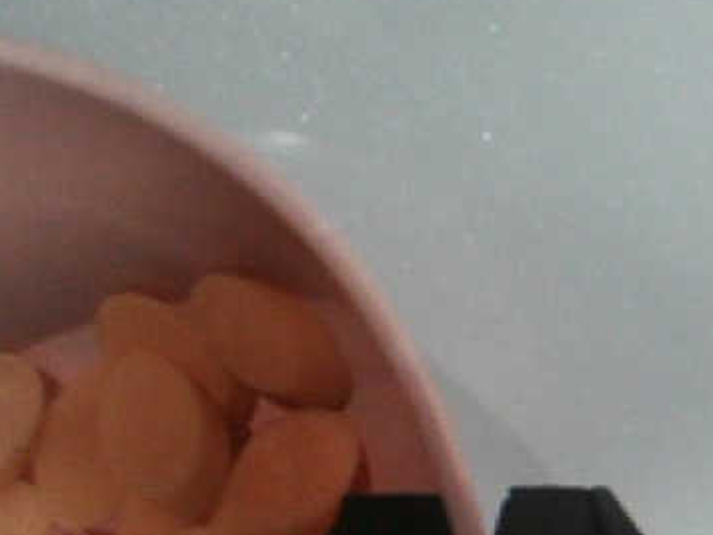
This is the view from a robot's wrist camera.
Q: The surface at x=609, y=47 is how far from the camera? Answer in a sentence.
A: The camera's distance to the surface at x=609, y=47 comes out to 152 mm.
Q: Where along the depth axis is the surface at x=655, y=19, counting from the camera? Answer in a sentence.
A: The camera is separated from the surface at x=655, y=19 by 150 mm.
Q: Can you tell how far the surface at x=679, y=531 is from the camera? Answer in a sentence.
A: In camera coordinates, the surface at x=679, y=531 has a depth of 152 mm.
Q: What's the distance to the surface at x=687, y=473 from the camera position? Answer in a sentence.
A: The surface at x=687, y=473 sits 152 mm from the camera.
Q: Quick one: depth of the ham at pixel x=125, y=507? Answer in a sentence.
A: Measured from the camera, the ham at pixel x=125, y=507 is 147 mm away.
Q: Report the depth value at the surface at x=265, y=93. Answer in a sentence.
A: The camera is separated from the surface at x=265, y=93 by 164 mm.
